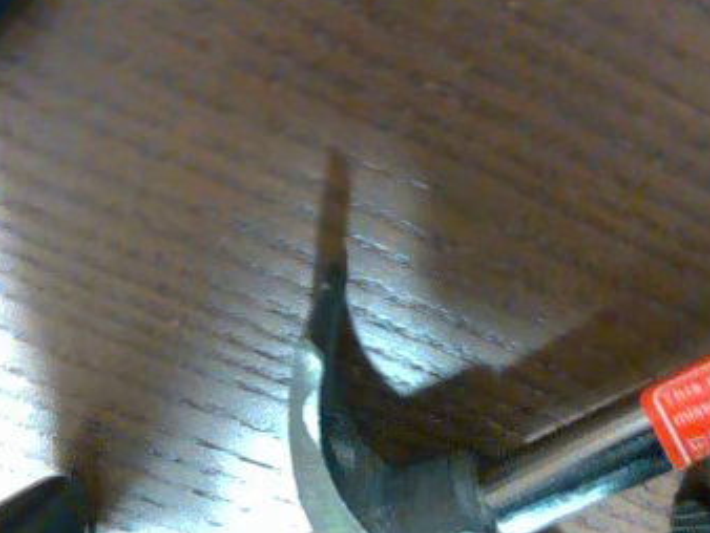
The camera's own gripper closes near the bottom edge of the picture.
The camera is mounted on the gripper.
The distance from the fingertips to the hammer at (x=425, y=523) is 1.7 centimetres.
